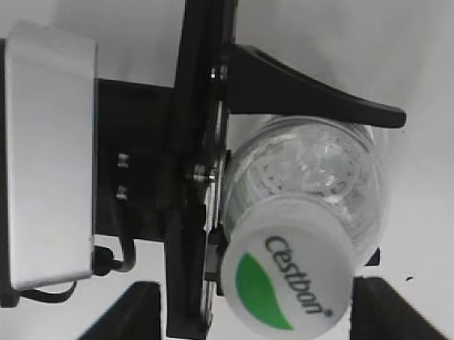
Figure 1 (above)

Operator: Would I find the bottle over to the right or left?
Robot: Right
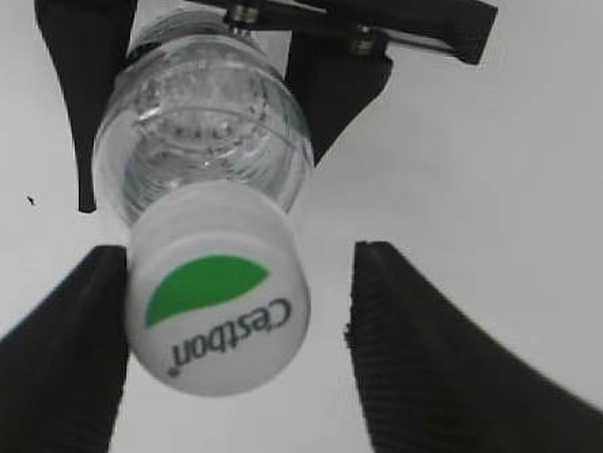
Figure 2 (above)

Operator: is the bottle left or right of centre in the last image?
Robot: Left
